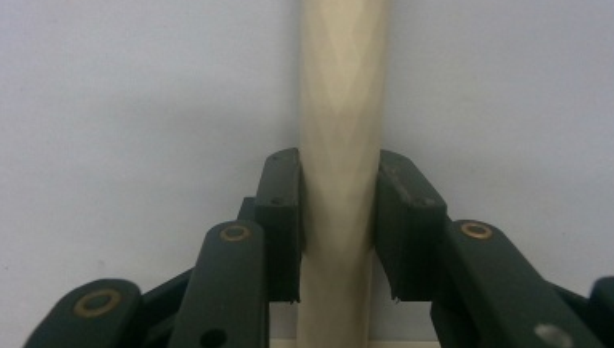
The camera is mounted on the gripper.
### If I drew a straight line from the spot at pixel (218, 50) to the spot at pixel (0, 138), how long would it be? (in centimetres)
About 7.2 centimetres, straight-line.

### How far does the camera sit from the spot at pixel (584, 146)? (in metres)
I'd say 0.106 metres.

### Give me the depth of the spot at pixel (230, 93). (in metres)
It's 0.105 metres away.

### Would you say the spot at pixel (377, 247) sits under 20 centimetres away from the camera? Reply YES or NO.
YES.

